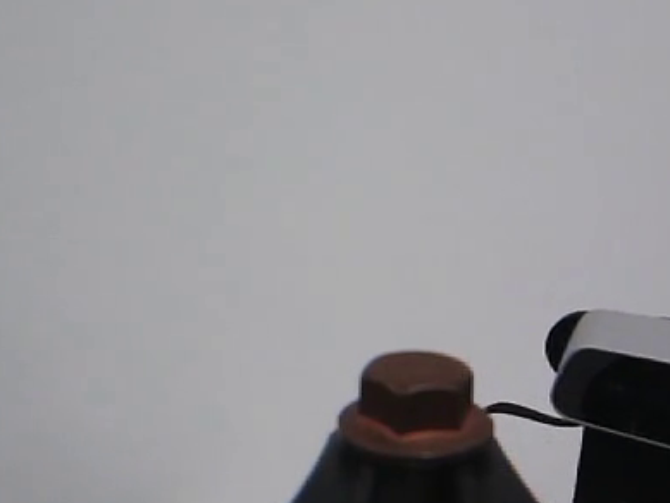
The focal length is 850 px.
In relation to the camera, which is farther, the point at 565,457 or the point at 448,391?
the point at 565,457

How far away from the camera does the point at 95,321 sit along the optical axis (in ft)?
2.457

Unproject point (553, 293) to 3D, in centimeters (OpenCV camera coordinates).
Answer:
(16.4, 3.2, 62.8)

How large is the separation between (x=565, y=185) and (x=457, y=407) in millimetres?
524

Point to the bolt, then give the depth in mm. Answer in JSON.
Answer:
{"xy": [415, 398], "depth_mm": 105}

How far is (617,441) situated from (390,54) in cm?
45.1

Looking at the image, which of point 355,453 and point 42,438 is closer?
point 355,453

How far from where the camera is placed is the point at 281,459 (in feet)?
2.425

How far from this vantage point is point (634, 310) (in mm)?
612

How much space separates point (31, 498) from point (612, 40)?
2.150 ft

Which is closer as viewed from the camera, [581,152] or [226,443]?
[581,152]

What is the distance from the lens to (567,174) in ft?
1.975

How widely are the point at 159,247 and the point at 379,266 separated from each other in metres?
0.186

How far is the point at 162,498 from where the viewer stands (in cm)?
78.6

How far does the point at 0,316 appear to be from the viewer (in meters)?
0.773

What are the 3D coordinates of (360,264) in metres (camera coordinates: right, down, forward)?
(0.020, 0.010, 0.666)

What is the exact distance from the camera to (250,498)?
760 mm

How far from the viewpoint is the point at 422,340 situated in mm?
669
